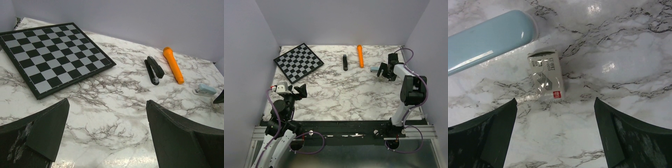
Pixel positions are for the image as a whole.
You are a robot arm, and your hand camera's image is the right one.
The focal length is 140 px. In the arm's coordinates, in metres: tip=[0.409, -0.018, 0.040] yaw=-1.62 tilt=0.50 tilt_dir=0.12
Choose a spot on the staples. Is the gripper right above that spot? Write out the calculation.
Staples: at (546, 75)
Going straight down, the gripper lands at: (556, 98)
Gap right in the image: about -0.009 m
Gap up in the image: about 0.029 m
Image right, in the arm's axes = (cos(yaw), sin(yaw)) = (cos(-1.62), sin(-1.62)) = (-0.049, -0.999)
Image up, in the arm's axes = (-sin(yaw), cos(yaw)) = (0.999, -0.049)
Move = gap right * image right + gap up * image up = -0.009 * (-0.049, -0.999) + 0.029 * (0.999, -0.049) = (0.029, 0.008) m
Target = tip + move = (0.409, -0.018) + (0.029, 0.008) = (0.438, -0.010) m
Length of the move = sqrt(0.029^2 + 0.008^2) = 0.030 m
Lined up (within 0.02 m)? 0.030 >= 0.02, so no
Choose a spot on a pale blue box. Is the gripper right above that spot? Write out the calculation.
Pale blue box: at (486, 42)
Going straight down, the gripper lands at: (556, 98)
Gap right in the image: about -0.051 m
Gap up in the image: about 0.066 m
Image right, in the arm's axes = (cos(yaw), sin(yaw)) = (cos(-1.62), sin(-1.62)) = (-0.049, -0.999)
Image up, in the arm's axes = (-sin(yaw), cos(yaw)) = (0.999, -0.049)
Move = gap right * image right + gap up * image up = -0.051 * (-0.049, -0.999) + 0.066 * (0.999, -0.049) = (0.068, 0.048) m
Target = tip + move = (0.409, -0.018) + (0.068, 0.048) = (0.477, 0.030) m
Length of the move = sqrt(0.068^2 + 0.048^2) = 0.083 m
Lined up (within 0.02 m)? 0.083 >= 0.02, so no
